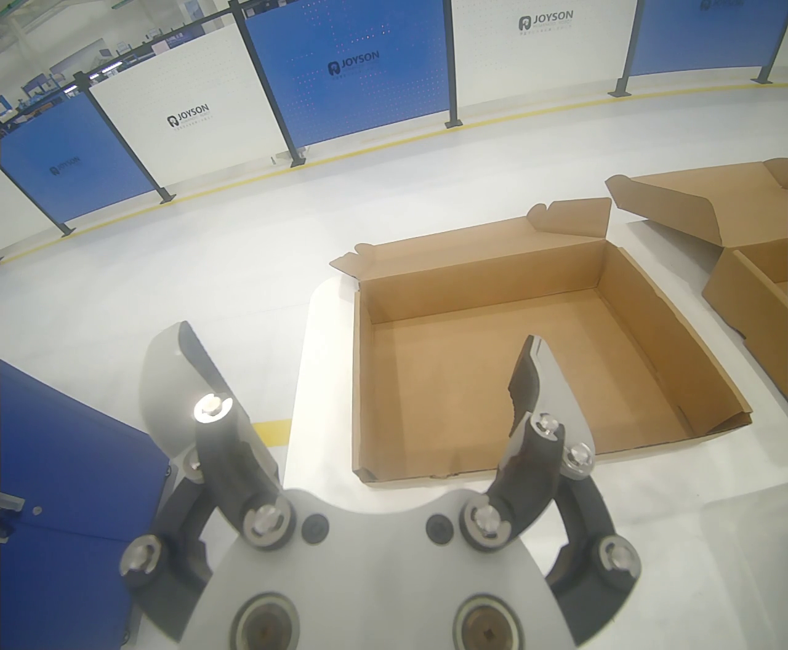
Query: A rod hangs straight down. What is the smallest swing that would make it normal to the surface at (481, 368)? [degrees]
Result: 1
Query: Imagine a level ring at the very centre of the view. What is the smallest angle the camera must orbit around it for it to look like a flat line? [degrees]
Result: 51
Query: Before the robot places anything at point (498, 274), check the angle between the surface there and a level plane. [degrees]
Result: 72
